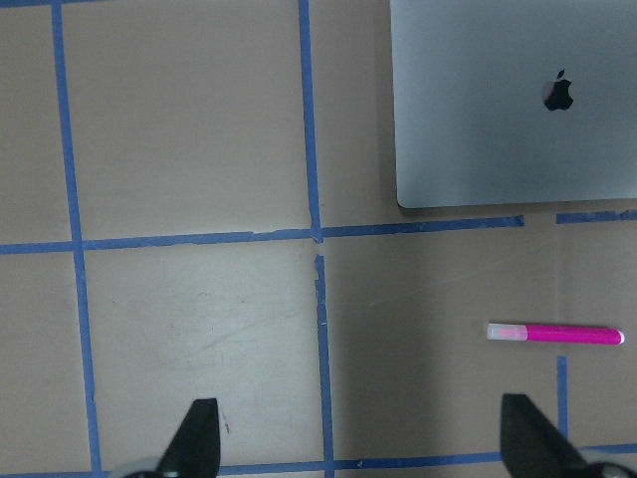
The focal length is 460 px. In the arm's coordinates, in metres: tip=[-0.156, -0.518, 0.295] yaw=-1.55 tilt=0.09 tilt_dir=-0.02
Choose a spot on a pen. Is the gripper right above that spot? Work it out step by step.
Pen: at (554, 336)
Where the gripper would land: (335, 291)
Error right in the picture ≈ 0.217 m
Error up in the picture ≈ -0.049 m
Picture right, in the arm's axes = (cos(yaw), sin(yaw)) = (cos(-1.55), sin(-1.55)) = (0.021, -1.000)
Picture up, in the arm's axes = (-sin(yaw), cos(yaw)) = (1.000, 0.021)
Move = error right × picture right + error up × picture up = 0.217 × (0.021, -1.000) + (-0.049) × (1.000, 0.021) = (-0.044, -0.218) m
New position = tip + move = (-0.156, -0.518) + (-0.044, -0.218) = (-0.200, -0.736) m
Length of the move = √((-0.044)² + (-0.218)²) = 0.222 m
Lined up (within 0.02 m)? 0.222 ≥ 0.02, so no
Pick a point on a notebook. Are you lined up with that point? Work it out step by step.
Notebook: at (518, 100)
Where the gripper would land: (335, 291)
Error right in the picture ≈ 0.180 m
Error up in the picture ≈ 0.183 m
Picture right, in the arm's axes = (cos(yaw), sin(yaw)) = (cos(-1.55), sin(-1.55)) = (0.021, -1.000)
Picture up, in the arm's axes = (-sin(yaw), cos(yaw)) = (1.000, 0.021)
Move = error right × picture right + error up × picture up = 0.180 × (0.021, -1.000) + 0.183 × (1.000, 0.021) = (0.187, -0.176) m
New position = tip + move = (-0.156, -0.518) + (0.187, -0.176) = (0.031, -0.694) m
Length of the move = √(0.187² + (-0.176)²) = 0.257 m
Lined up (within 0.02 m)? 0.257 ≥ 0.02, so no
